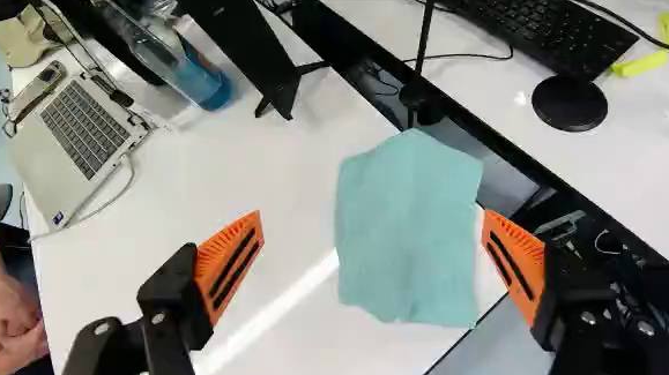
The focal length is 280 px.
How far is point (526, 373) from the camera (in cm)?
86.9
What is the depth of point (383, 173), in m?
0.369
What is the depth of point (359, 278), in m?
0.335
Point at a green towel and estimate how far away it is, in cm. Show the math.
Position in the image: (409, 226)
Opposite edges: (406, 322), (409, 130)
Span in the image = √((409 − 406)² + (322 − 130)²) = 192 px
Actual span ≈ 23.4 cm
Distance = focal length × actual span ÷ span in the image = 280 × 23.4 ÷ 192 = 34.1 cm
